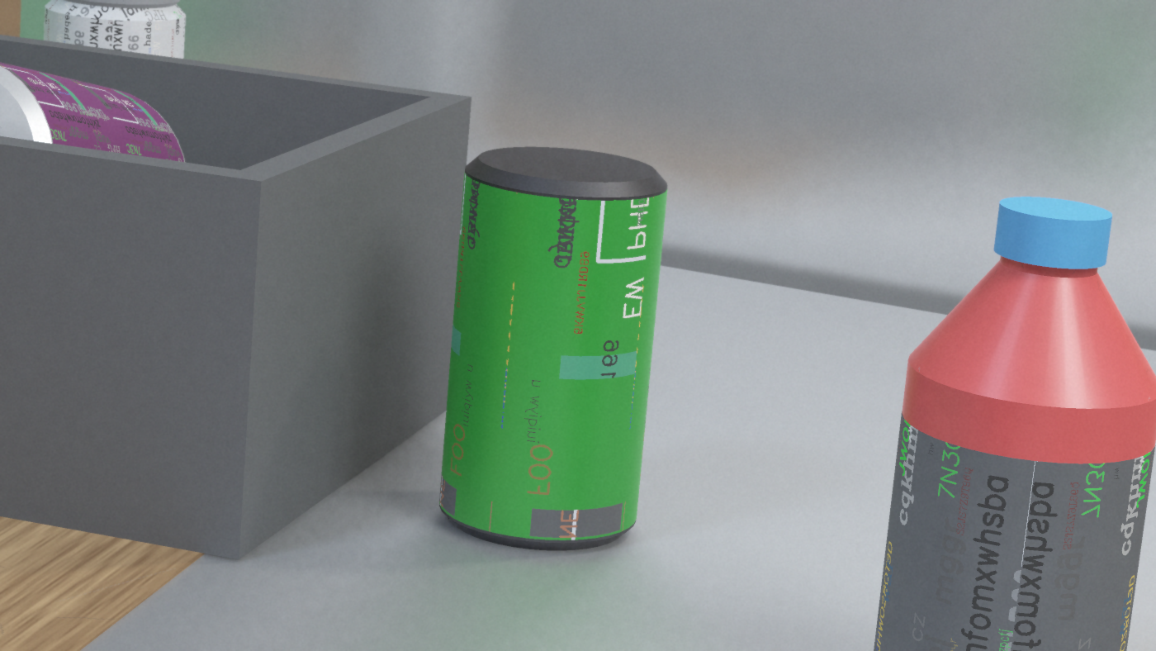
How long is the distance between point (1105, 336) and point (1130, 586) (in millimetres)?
71

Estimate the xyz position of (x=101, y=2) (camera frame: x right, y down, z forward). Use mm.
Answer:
(-213, -144, 1227)

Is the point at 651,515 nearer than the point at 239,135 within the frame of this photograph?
Yes

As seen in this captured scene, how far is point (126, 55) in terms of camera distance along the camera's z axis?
104.0 centimetres

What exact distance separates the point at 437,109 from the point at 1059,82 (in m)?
0.390

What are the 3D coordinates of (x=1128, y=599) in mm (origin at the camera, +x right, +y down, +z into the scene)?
(149, 74, 743)

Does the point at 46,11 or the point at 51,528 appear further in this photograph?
the point at 46,11

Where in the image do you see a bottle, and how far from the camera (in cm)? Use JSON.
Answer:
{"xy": [1023, 454], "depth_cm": 71.6}

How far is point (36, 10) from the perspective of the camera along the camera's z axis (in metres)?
1.465

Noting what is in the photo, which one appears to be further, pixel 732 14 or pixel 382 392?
pixel 732 14

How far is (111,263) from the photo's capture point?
847mm

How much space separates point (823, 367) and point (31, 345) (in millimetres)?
406

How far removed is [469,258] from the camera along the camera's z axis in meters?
0.882

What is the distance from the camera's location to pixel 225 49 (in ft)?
4.674

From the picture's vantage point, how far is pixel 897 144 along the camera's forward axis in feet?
4.247

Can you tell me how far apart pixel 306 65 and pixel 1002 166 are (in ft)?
1.198

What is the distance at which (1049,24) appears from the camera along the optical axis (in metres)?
1.256

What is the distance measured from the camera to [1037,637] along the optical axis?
0.727 meters
